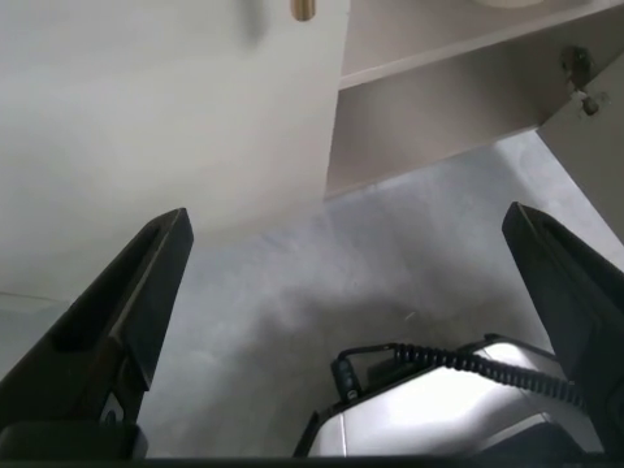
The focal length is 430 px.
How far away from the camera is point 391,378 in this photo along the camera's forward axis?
49.3 centimetres

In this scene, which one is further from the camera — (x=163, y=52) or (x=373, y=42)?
(x=373, y=42)

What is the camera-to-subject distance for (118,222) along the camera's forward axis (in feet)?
1.314

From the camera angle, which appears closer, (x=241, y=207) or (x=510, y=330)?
(x=241, y=207)

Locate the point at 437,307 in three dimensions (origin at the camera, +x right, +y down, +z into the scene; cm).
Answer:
(21.1, 12.4, 71.1)

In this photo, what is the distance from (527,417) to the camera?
466 mm

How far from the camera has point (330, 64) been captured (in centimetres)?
29.2

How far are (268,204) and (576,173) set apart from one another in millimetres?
458

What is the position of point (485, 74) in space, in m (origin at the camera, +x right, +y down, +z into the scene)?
(0.271, -0.248, 0.660)

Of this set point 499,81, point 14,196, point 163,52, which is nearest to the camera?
point 163,52

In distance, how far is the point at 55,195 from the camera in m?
0.307

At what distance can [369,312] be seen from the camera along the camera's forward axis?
2.324 ft

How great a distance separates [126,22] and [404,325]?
2.034 feet

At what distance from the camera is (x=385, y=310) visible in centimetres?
70.9

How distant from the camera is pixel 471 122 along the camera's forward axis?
64.7 cm

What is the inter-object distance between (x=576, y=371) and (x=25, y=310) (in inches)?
25.22

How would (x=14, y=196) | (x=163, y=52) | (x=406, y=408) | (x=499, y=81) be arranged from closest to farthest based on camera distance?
(x=163, y=52)
(x=14, y=196)
(x=406, y=408)
(x=499, y=81)

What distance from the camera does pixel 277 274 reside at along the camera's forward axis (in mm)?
719

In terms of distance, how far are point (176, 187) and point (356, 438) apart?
12.67 inches

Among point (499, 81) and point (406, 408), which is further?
point (499, 81)

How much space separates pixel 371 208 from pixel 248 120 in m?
0.456

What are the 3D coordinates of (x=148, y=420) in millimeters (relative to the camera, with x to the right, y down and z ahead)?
(-256, 294, 667)

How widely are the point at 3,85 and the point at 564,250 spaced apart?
23.0cm
